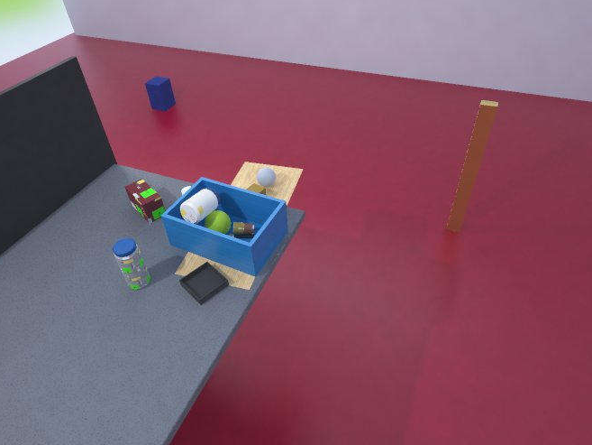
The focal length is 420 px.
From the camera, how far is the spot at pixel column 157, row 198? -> 131 cm
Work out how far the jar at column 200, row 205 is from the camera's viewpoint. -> 117 cm
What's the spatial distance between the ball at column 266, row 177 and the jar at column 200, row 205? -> 31 cm
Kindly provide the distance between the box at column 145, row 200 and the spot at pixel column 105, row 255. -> 20 cm
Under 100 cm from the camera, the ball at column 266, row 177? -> No
